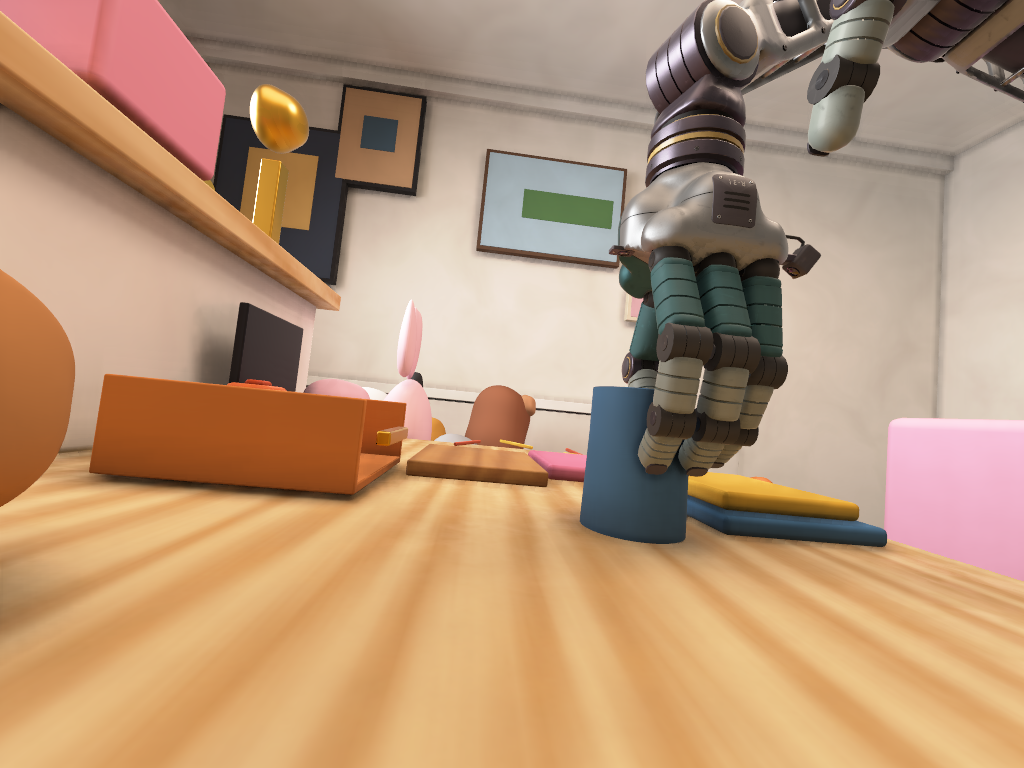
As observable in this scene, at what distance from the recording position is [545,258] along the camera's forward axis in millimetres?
2410

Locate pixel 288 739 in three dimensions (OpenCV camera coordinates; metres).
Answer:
(-0.058, 0.093, 0.115)

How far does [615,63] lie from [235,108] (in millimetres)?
2003

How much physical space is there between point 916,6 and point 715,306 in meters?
0.521

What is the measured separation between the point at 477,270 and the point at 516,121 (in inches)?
34.80

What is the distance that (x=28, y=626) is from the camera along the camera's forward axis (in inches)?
6.04

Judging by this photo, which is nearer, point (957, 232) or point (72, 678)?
point (72, 678)

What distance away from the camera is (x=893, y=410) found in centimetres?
256.2

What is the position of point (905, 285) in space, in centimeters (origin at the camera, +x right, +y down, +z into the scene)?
(234.1, -58.6, 261.5)

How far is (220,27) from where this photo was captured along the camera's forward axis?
2221 millimetres

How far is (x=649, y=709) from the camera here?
0.465 ft

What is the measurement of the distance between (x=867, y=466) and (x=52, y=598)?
3.264 m

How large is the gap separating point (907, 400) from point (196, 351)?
338.5 cm

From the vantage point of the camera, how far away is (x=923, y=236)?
2.643m

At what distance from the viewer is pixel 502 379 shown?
238.1 centimetres

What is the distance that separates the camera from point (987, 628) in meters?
0.238

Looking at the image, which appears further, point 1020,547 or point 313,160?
point 313,160

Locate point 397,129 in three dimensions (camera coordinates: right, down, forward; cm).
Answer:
(-61.4, -136.4, 235.6)

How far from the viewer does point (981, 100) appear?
2.207 meters

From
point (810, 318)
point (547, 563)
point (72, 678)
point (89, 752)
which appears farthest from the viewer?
point (810, 318)

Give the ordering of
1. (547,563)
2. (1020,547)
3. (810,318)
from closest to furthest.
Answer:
(547,563), (1020,547), (810,318)

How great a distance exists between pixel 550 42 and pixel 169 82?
2153 mm

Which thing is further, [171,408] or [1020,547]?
[1020,547]
